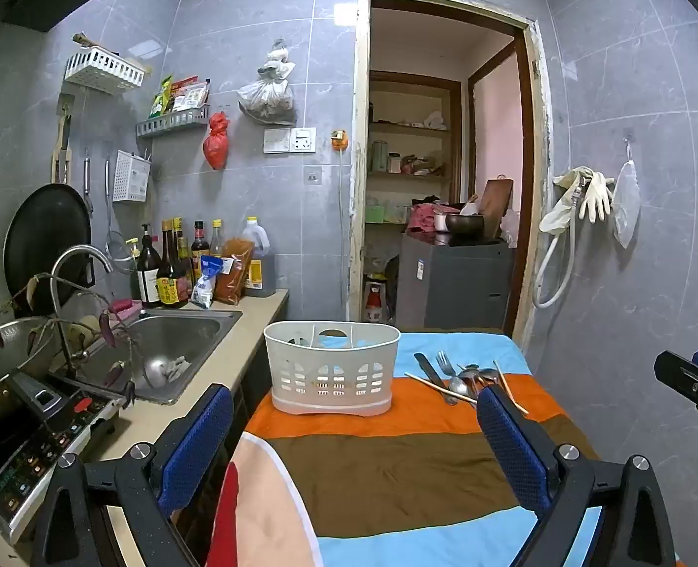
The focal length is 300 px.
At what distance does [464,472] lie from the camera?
0.300m

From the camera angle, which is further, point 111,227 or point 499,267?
point 499,267

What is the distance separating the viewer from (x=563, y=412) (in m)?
0.405

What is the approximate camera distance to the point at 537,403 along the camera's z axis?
0.436 m

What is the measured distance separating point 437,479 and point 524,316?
102.3 centimetres

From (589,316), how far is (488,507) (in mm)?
938

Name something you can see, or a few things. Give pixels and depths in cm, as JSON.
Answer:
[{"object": "striped cloth", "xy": [400, 472], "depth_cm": 31.2}, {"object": "sink", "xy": [174, 344], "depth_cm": 77.7}, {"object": "white basket", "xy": [332, 371], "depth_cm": 39.3}]

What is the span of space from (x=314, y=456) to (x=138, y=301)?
0.817 meters

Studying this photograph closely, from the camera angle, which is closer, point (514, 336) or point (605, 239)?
point (605, 239)

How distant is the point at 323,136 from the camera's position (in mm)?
907

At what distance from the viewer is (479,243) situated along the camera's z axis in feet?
4.711

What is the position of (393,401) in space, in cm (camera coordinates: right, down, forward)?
(7.2, 19.2, 46.2)

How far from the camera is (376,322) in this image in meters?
2.037

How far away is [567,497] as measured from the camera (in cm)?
4.2

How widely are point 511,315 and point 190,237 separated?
4.401 feet

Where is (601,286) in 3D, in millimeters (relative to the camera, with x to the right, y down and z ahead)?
(870, -7, 769)

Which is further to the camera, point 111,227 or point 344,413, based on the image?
point 111,227

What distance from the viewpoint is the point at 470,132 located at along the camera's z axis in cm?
192.5
